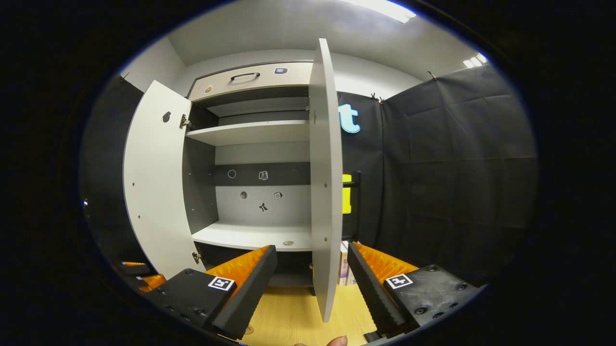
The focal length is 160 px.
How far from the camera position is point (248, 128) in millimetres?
455

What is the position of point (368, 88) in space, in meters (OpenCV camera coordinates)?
(0.609, -1.023, 1.240)

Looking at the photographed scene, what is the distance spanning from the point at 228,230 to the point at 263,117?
610mm

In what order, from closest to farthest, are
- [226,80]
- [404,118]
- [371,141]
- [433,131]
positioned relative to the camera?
1. [226,80]
2. [433,131]
3. [404,118]
4. [371,141]

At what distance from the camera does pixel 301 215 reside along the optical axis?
0.714 m

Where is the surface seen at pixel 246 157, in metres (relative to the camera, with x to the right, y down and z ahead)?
(-0.297, -0.102, 0.686)

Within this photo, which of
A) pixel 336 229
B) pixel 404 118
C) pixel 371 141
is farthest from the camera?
pixel 371 141

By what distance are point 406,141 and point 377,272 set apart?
3.704 ft

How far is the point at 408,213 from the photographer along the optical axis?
891mm

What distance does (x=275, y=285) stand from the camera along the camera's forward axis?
0.427 m

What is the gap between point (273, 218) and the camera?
70.3cm

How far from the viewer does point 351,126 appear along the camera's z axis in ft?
3.609

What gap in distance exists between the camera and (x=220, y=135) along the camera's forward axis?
49.3 centimetres

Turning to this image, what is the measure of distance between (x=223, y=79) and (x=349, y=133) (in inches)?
37.41

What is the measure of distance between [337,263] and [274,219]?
565 millimetres

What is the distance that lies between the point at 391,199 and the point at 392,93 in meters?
1.300

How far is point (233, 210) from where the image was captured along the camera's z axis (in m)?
0.683

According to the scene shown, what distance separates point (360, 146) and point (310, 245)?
3.051 ft

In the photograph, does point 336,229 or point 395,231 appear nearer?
point 336,229

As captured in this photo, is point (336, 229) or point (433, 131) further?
point (433, 131)

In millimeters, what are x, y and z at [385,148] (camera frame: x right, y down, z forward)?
(624, -264, 1131)

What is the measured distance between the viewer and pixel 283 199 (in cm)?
70.6

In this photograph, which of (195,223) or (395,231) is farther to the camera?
(395,231)
